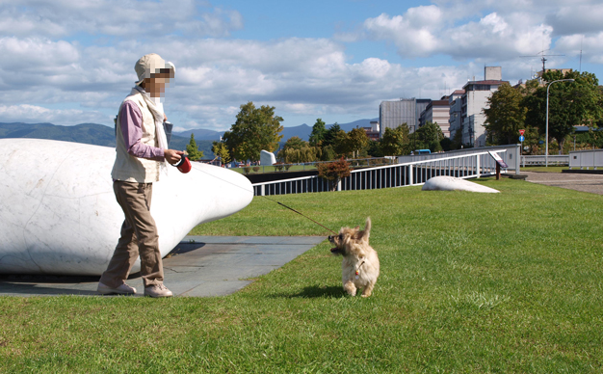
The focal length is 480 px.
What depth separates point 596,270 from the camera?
527 centimetres

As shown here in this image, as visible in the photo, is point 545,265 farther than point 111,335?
Yes

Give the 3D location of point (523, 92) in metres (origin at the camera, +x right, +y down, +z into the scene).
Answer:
(32.61, -13.93, 70.77)

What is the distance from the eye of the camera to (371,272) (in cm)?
439

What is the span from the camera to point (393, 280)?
198 inches

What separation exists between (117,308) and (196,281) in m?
1.37

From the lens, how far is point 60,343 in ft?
11.2

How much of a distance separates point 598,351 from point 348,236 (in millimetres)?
2103

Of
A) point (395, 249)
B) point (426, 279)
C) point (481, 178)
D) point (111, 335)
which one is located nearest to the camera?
point (111, 335)

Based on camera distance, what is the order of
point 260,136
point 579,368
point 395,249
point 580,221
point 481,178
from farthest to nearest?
point 260,136
point 481,178
point 580,221
point 395,249
point 579,368

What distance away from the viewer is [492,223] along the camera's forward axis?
9129 mm

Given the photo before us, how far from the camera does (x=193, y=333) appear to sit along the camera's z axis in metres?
3.51

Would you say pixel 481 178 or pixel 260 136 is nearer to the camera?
pixel 481 178

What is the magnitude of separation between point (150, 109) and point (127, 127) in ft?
1.28

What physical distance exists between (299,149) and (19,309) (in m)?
71.6

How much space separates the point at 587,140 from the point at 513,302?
8043cm

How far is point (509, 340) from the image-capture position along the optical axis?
3319 mm

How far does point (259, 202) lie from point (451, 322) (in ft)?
41.0

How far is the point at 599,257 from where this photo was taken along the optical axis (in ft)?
19.3

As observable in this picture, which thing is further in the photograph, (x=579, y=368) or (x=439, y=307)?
(x=439, y=307)

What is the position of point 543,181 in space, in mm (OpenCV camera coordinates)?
(10533, -230, 20953)

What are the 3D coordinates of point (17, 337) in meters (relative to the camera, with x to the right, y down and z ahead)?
(-2.05, 1.09, 3.52)

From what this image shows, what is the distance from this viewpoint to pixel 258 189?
3274 cm
